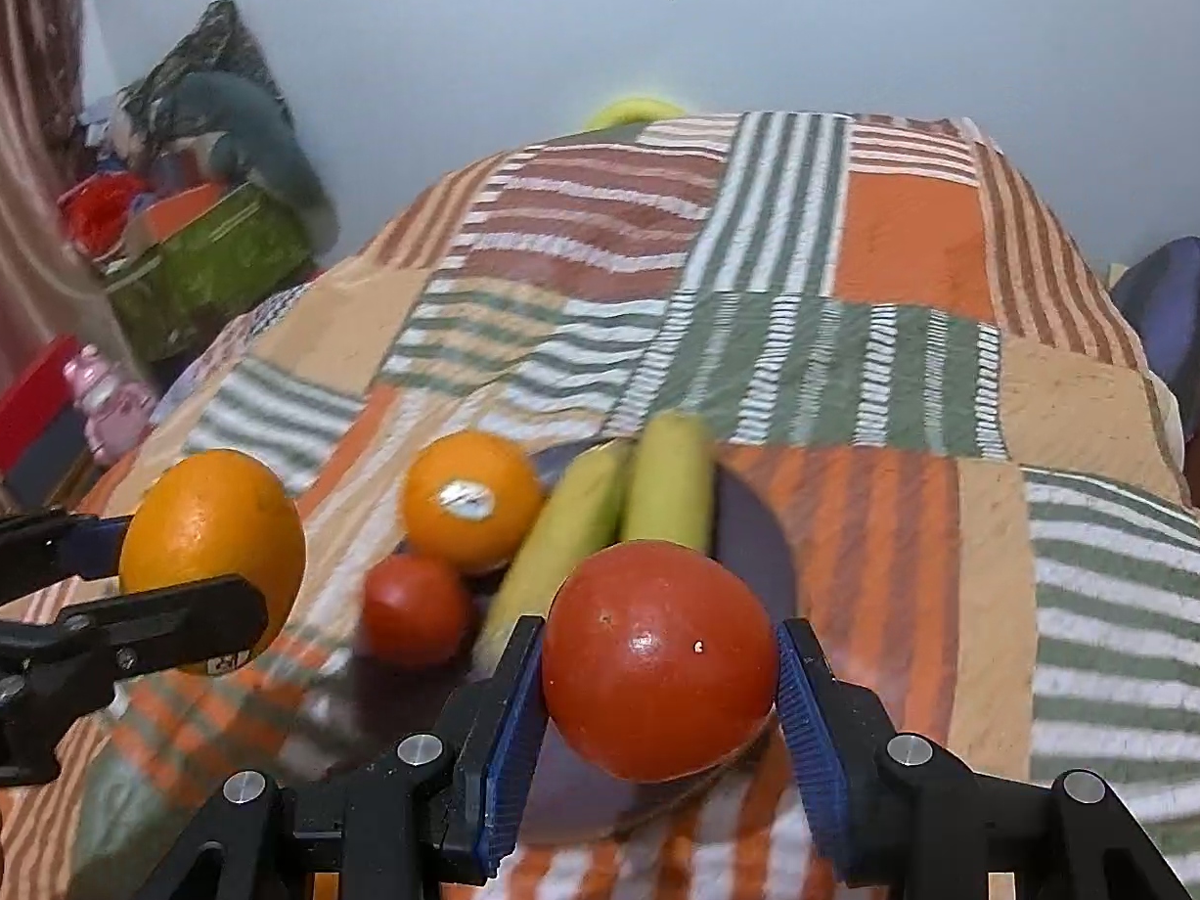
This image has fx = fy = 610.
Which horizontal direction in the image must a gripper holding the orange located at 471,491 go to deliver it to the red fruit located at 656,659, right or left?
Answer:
right
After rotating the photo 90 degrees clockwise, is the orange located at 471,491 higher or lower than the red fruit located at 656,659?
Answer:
higher
